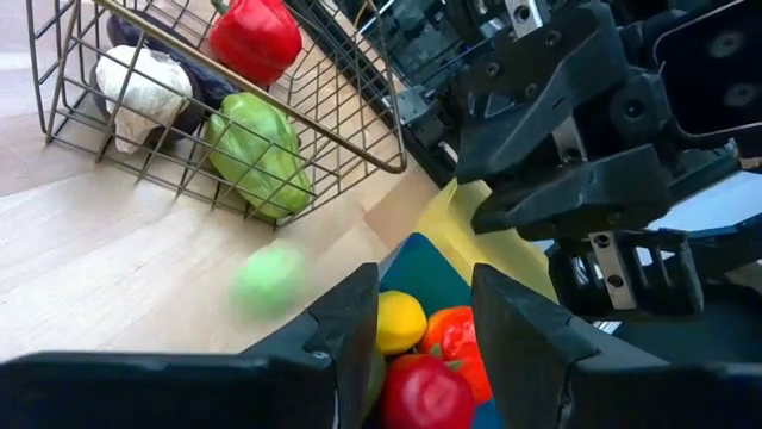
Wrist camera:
How far left or right of the fingertips is the blurred green ball at 268,280?
Answer: left 9.7 centimetres
